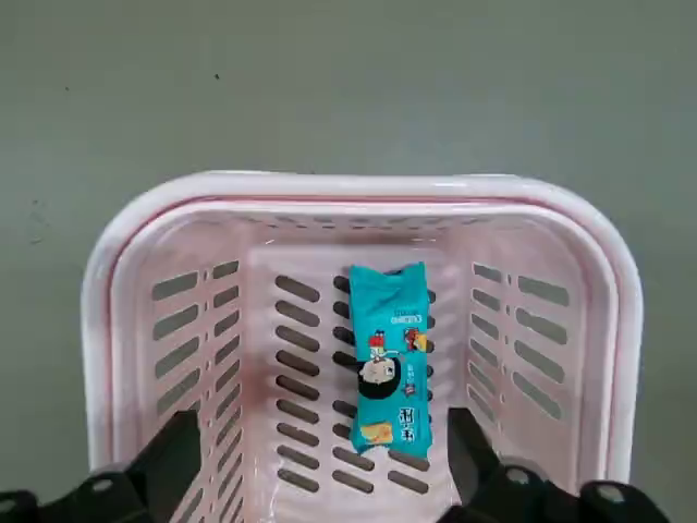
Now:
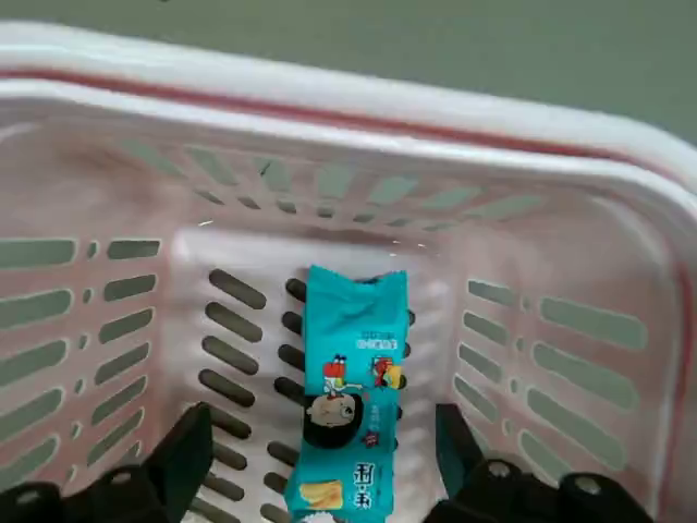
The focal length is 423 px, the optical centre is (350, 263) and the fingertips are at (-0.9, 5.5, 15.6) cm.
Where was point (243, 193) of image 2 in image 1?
[298, 224]
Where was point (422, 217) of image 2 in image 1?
[429, 224]
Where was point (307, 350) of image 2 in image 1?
[355, 329]
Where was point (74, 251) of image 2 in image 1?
[197, 278]
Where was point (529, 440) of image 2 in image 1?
[517, 376]
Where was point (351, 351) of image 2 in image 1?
[387, 326]
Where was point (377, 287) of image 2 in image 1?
[402, 276]
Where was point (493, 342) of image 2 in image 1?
[492, 310]
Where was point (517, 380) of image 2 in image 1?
[508, 335]
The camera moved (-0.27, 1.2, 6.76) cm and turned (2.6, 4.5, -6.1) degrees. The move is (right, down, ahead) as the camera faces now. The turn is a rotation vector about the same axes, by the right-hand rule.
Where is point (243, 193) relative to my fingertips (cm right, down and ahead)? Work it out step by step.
In image 1: (298, 224)
Lens distortion: small
With the camera's turn undone = (298, 224) rotated by (-2.6, -4.5, 6.1) degrees = (268, 236)
Parallax in y = 236 − 193 = 43 px
Pixels from centre = 236 − 263 = -27 px
Depth = (focal length × move down − pixels from centre × move ahead) ÷ parallax = (423 × 1.2 − (-27) × 6.76) ÷ 43 = (507.6 − (-182.52)) ÷ 43 = 690.12 ÷ 43 = 16.0 cm
Right of the camera = (x − centre x) × depth ÷ focal length = (243 − 350) × 16.0 ÷ 423 = -4.0 cm
Down from the camera = (y − centre y) × depth ÷ focal length = (193 − 263) × 16.0 ÷ 423 = -2.6 cm
Offset = (right, down, depth) − fingertips = (-4.0, -2.6, 16.0) − (-0.9, 5.5, 15.6) = (-3.1, -8.1, 0.4) cm
Would the fingertips close on that exact spot? no
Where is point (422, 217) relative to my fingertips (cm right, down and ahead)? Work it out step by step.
In image 1: (429, 224)
Lens distortion: small
With the camera's turn undone = (429, 224) rotated by (-2.6, -4.5, 6.1) degrees = (398, 250)
Parallax in y = 250 − 217 = 33 px
Pixels from centre = 250 − 263 = -13 px
Depth = (focal length × move down − pixels from centre × move ahead) ÷ parallax = (423 × 1.2 − (-13) × 6.76) ÷ 33 = (507.6 − (-87.88)) ÷ 33 = 595.48 ÷ 33 = 18.0 cm
Right of the camera = (x − centre x) × depth ÷ focal length = (422 − 350) × 18.0 ÷ 423 = 3.1 cm
Down from the camera = (y − centre y) × depth ÷ focal length = (217 − 263) × 18.0 ÷ 423 = -2.0 cm
Offset = (right, down, depth) − fingertips = (3.1, -2.0, 18.0) − (-0.9, 5.5, 15.6) = (4.0, -7.5, 2.4) cm
Would the fingertips close on that exact spot? no
